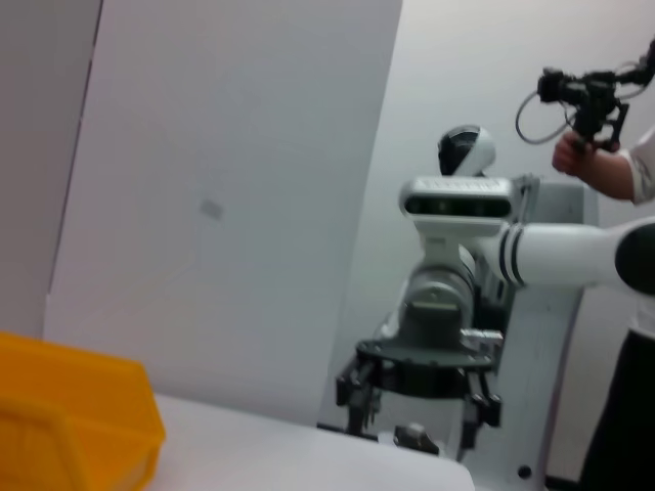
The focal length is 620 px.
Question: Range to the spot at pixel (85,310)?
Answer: approx. 86 cm

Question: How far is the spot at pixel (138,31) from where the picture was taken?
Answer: approx. 85 cm

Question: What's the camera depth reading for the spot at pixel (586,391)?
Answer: approx. 212 cm

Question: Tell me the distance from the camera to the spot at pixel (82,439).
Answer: approx. 54 cm

